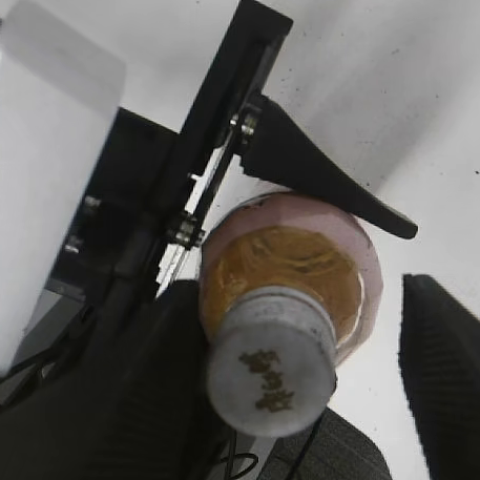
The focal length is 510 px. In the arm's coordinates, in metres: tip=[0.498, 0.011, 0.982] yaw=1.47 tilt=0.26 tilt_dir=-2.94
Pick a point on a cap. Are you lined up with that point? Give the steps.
Cap: pixel (270, 370)
Going straight down, the gripper lands at: (302, 316)
Offset right in the image ≈ -0.006 m
Offset up in the image ≈ -0.008 m
Image right, in the arm's axes = (cos(yaw), sin(yaw)) = (cos(1.47), sin(1.47)) = (0.101, 0.995)
Image up, in the arm's axes = (-sin(yaw), cos(yaw)) = (-0.995, 0.101)
Move = offset right × image right + offset up × image up = -0.006 × (0.101, 0.995) + (-0.008) × (-0.995, 0.101) = (0.007, -0.007) m
Target = tip + move = (0.498, 0.011) + (0.007, -0.007) = (0.505, 0.004) m
Length of the move = √(0.007² + (-0.007)²) = 0.010 m
Lined up (within 0.02 m)? 0.010 < 0.02, so yes
